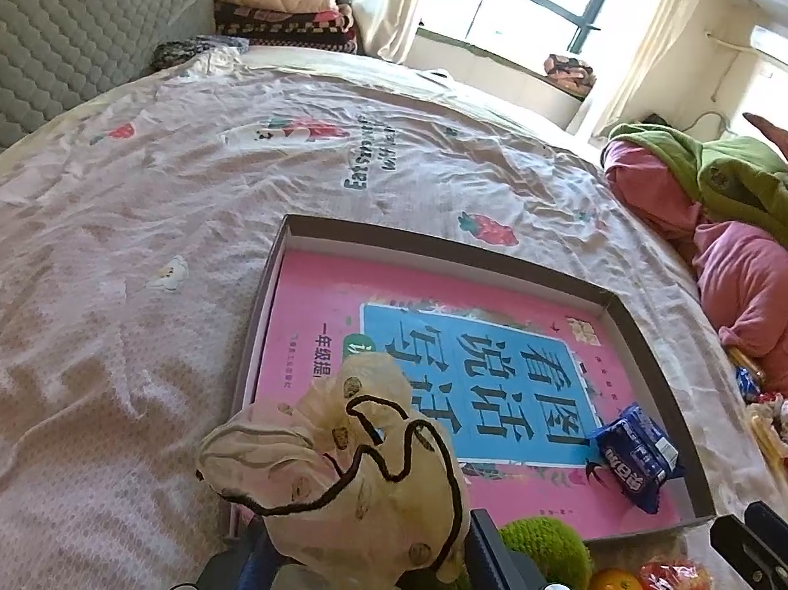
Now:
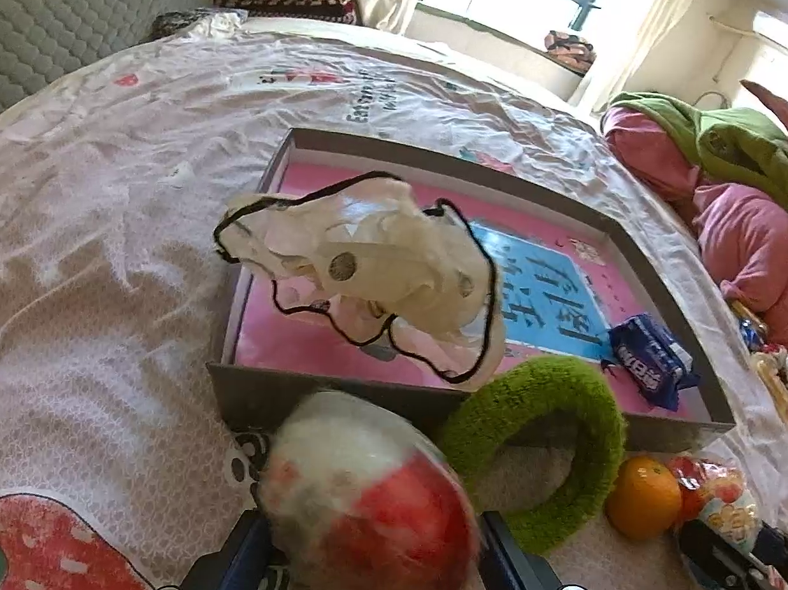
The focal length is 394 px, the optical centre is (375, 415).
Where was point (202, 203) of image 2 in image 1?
[198, 306]
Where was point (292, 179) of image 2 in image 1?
[288, 273]
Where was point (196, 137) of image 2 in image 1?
[191, 214]
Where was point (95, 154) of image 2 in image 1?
[89, 240]
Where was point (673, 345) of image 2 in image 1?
[660, 442]
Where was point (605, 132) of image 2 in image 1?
[606, 168]
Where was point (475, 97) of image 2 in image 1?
[476, 143]
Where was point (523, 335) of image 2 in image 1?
[512, 452]
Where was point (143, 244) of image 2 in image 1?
[143, 362]
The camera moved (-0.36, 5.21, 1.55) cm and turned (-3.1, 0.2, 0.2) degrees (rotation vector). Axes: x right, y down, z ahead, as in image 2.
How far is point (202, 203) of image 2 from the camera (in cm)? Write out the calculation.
Same point in image 1: (198, 306)
Lens distortion: too large to triangulate
Estimated depth ~ 19.7 cm
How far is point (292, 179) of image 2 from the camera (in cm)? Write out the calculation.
Same point in image 1: (288, 273)
Lens distortion: too large to triangulate
Estimated depth ~ 23.0 cm
